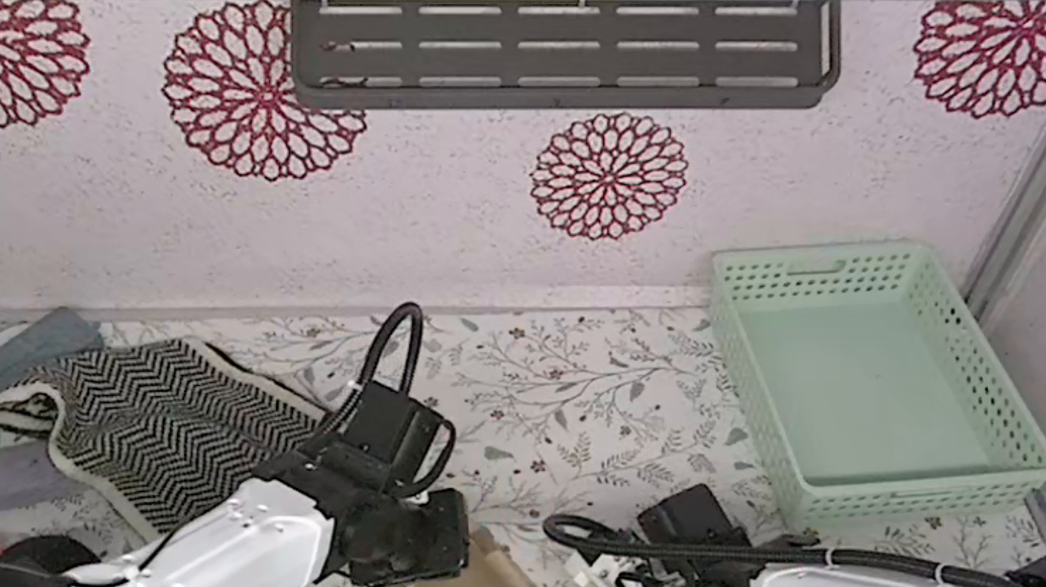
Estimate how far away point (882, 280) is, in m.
1.232
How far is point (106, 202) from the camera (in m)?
1.153
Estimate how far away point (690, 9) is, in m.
0.966
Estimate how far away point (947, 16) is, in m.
1.003
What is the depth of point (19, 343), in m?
1.180
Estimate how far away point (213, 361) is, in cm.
117.8
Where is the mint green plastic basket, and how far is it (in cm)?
(871, 386), 117.6 cm
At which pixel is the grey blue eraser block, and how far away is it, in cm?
(62, 334), 118.6 cm
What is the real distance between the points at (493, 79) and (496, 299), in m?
0.358
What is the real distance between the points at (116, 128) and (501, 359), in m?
0.482
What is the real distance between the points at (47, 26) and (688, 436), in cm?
76.2
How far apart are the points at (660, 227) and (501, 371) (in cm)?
24.6
